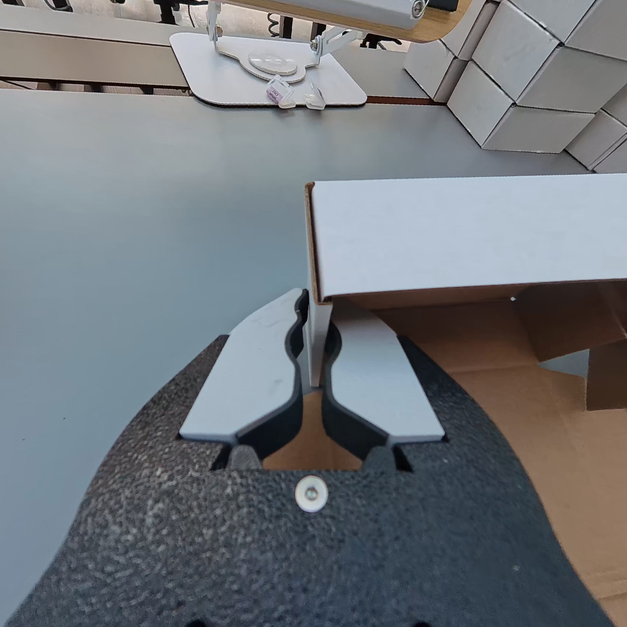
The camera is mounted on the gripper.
The distance between the lens and the grey worktop located at (136, 220) is 19.6 centimetres.
The 3D distance between the grey worktop located at (136, 220) and the point at (369, 217) comes to 18.9 centimetres.
Of the point at (323, 452) and the point at (480, 167), the one farther from the camera is the point at (480, 167).
